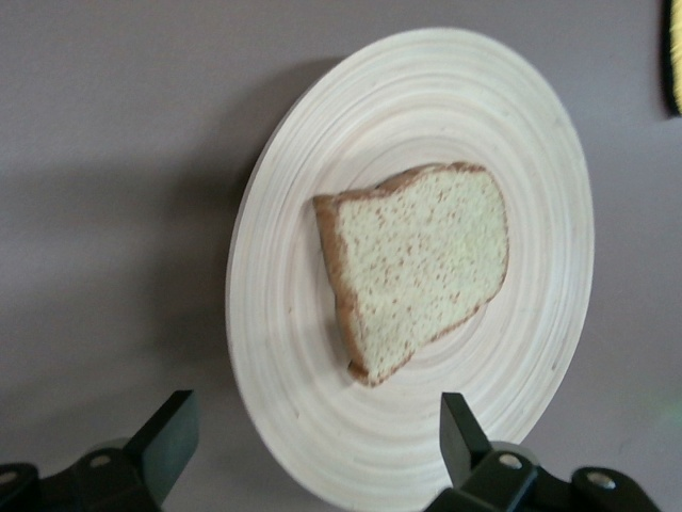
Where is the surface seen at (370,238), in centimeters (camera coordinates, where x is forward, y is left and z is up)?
(23.2, -1.4, 1.2)

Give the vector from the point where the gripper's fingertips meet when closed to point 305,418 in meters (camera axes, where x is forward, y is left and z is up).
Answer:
(0.069, 0.012, -0.027)

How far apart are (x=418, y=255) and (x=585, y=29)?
11.91 inches

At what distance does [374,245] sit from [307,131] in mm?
73

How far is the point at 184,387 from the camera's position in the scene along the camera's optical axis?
0.732 feet

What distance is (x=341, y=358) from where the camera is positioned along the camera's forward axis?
0.837ft

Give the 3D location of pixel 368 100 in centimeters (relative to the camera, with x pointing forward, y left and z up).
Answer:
(22.6, -1.3, 8.7)

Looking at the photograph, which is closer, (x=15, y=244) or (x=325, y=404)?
(x=15, y=244)

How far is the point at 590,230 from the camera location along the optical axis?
0.336 metres

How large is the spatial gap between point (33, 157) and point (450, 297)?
0.783 feet

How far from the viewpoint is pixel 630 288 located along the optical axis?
48.6 centimetres

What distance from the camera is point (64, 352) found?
7.50 inches

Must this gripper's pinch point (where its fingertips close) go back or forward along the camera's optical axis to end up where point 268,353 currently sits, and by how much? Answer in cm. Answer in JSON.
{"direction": "forward", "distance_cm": 4.8}

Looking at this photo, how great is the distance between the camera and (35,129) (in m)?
0.176

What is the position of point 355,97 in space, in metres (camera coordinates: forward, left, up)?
(0.218, -0.006, 0.086)

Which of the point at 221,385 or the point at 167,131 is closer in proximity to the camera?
the point at 167,131

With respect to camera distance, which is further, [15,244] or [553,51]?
[553,51]

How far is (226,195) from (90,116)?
0.071 m

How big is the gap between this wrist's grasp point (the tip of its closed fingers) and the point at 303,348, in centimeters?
7.2

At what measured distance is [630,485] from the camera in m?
0.095

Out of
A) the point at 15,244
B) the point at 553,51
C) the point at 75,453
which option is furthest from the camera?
the point at 553,51

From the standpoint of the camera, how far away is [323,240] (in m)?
0.227

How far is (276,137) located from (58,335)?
0.136 metres

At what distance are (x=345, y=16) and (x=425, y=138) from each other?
8.8 cm

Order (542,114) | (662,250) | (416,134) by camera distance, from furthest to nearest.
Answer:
1. (662,250)
2. (542,114)
3. (416,134)

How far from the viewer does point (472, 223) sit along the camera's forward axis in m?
0.279

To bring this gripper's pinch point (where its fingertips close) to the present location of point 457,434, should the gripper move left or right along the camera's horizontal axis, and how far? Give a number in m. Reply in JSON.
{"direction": "right", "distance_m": 0.045}
